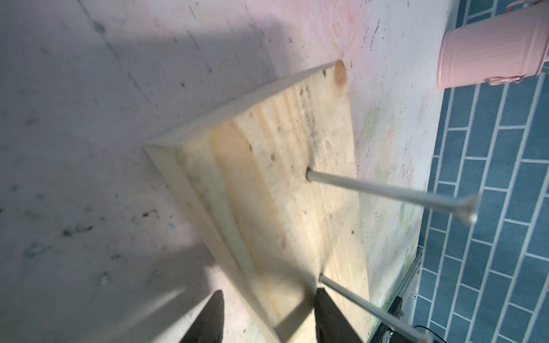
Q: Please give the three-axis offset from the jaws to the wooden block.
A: 0.3 centimeters right, 4.5 centimeters up and 0.7 centimeters back, relative to the hand.
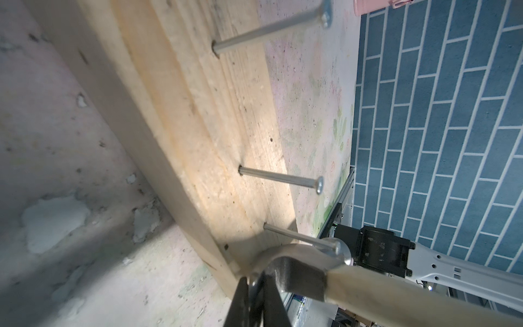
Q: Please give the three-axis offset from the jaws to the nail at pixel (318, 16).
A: 1.7 centimeters right, 10.2 centimeters up and 0.2 centimeters forward, relative to the hand.
